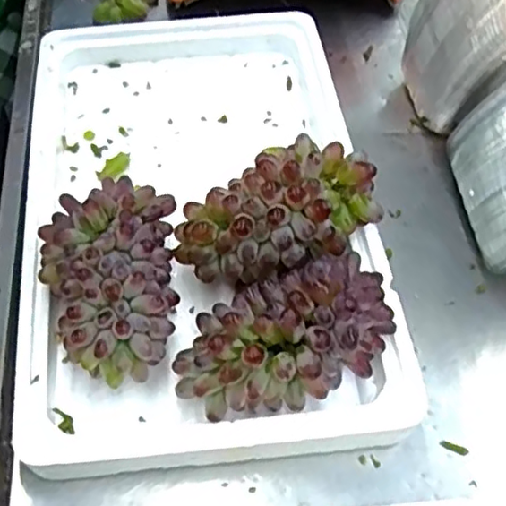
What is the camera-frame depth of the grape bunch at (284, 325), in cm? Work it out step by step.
Edge pixels: (176, 393), (390, 307)
Real size across the line of sight ≈ 16.7 cm
Apparent size = sqrt((390 - 176)^2 + (393 - 307)^2) = 231 px
Focal length ≈ 640 px
Distance from the camera = focal length * real size / apparent size = 640 * 16.7 / 231 = 46.3 cm
